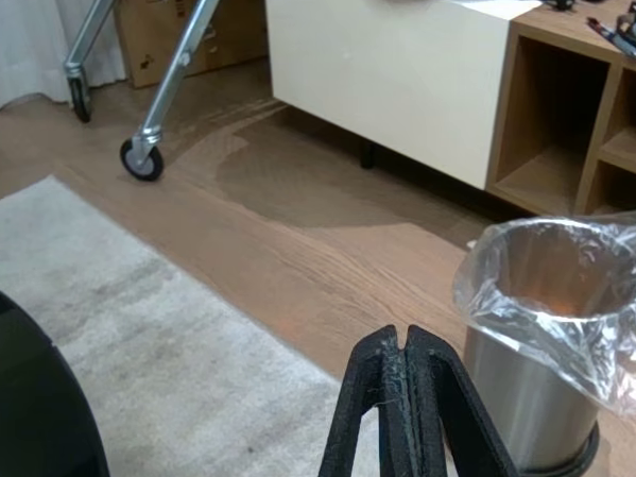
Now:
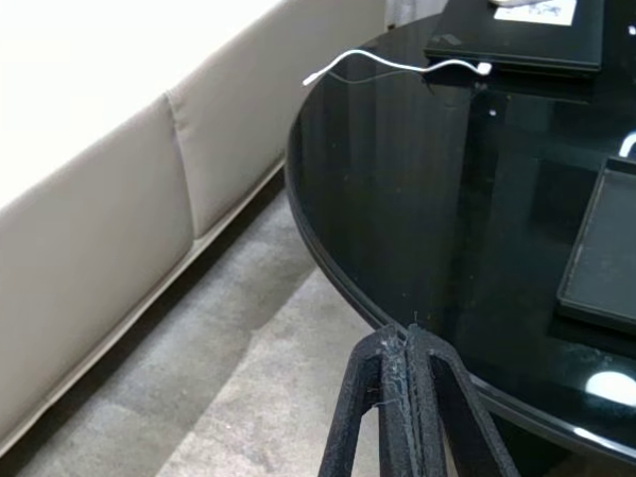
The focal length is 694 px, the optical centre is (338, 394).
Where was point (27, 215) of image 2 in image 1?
out of view
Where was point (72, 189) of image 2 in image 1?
out of view
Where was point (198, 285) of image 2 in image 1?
out of view
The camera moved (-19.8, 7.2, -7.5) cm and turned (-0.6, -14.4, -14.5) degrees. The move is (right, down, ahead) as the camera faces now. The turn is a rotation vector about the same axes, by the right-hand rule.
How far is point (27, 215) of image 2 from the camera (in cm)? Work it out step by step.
In image 1: out of view, so can't triangulate
Depth ≈ 77.0 cm
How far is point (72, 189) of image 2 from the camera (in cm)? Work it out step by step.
In image 1: out of view, so can't triangulate
Depth ≈ 82.7 cm
